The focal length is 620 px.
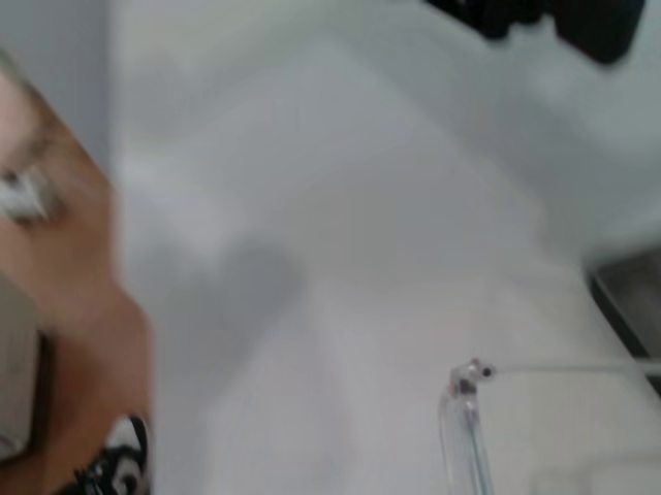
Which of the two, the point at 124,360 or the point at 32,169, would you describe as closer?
the point at 124,360

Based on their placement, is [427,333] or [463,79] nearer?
[427,333]

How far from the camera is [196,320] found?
15.03 inches

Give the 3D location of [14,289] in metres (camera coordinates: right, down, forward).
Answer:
(-0.549, 0.068, 1.076)

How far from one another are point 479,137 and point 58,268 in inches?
40.60

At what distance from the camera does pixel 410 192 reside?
410mm

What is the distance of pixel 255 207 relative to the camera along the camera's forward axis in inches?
17.01

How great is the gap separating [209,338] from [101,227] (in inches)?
39.01

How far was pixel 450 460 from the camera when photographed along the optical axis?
11.64 inches

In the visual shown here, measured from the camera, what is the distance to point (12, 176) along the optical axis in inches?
55.72

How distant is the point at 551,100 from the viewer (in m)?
0.434

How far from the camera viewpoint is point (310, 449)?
315mm

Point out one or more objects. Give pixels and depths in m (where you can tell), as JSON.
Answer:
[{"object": "glasses hinge", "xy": [470, 375]}, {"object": "case", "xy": [630, 301], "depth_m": 0.312}]

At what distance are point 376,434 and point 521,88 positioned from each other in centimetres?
27.2

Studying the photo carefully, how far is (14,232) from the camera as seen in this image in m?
1.324

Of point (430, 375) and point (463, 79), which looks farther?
point (463, 79)

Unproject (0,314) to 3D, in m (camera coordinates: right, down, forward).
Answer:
(-0.536, 0.103, 1.005)

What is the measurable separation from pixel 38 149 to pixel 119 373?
2.302ft
